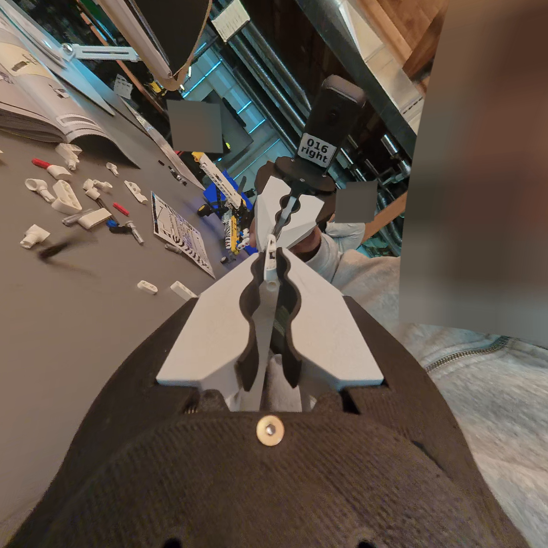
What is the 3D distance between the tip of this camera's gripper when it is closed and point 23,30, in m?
0.531

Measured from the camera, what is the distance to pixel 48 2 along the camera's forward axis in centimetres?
294.4

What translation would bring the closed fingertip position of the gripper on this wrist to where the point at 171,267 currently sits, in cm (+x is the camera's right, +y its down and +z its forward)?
(-11.1, 0.8, 9.7)

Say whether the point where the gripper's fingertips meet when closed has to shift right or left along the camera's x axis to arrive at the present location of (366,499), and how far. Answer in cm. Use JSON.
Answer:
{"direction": "right", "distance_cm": 1.7}

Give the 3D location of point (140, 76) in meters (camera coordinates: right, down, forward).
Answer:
(-1.233, -1.825, 2.120)

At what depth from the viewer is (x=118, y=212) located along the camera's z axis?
0.231 m

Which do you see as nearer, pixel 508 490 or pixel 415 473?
pixel 415 473

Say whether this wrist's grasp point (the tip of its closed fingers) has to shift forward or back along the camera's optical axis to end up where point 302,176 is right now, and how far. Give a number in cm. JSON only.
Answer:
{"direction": "forward", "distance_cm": 9.6}

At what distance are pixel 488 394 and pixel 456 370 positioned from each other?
0.082 feet

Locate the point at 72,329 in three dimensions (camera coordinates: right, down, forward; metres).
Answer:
(-0.102, 0.028, 0.117)

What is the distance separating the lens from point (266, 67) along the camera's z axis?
481.3 centimetres

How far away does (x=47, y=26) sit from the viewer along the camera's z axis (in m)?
3.101

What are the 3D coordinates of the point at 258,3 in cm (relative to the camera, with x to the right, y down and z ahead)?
(-26.4, -466.6, 397.1)

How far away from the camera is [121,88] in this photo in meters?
2.109

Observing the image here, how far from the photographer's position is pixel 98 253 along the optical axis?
169mm

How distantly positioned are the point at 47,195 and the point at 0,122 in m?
0.068

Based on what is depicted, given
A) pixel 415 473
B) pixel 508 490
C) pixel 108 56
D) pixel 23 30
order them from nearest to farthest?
pixel 415 473 → pixel 508 490 → pixel 23 30 → pixel 108 56

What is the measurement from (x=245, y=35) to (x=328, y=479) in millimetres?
6628

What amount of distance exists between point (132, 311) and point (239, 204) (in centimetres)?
37.0

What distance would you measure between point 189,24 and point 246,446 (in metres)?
0.680

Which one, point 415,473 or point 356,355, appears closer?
point 415,473

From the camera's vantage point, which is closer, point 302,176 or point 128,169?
point 302,176

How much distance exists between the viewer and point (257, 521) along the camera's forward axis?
0.127 feet

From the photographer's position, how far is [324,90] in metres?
0.207

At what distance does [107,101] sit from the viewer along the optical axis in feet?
1.710

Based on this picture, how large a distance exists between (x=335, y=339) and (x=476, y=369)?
188mm

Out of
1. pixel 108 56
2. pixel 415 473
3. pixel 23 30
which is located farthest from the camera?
pixel 108 56
